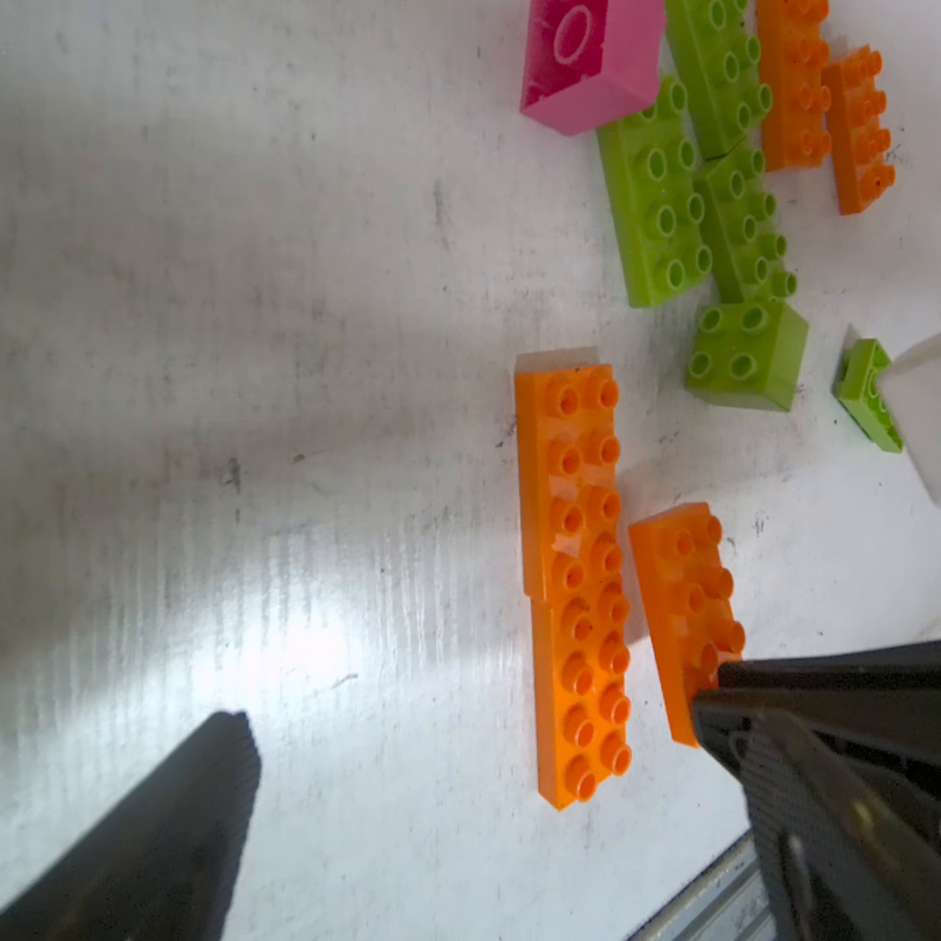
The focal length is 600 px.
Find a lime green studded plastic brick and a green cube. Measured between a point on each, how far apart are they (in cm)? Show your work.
Lime green studded plastic brick: pixel (645, 146), depth ~ 18.1 cm
Green cube: pixel (747, 355), depth ~ 19.9 cm
Offset in the image plane ~ 6.9 cm
Depth offset = 19.9 - 18.1 = 1.8 cm
Straight-line distance = sqrt(offset in the image plane**2 + depth offset**2) = sqrt(6.9**2 + 1.8**2) = 7.1 cm
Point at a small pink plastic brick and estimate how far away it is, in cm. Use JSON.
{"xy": [598, 15], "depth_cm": 14.6}
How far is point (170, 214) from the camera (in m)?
0.12
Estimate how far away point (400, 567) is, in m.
0.15
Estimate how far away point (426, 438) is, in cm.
15.4
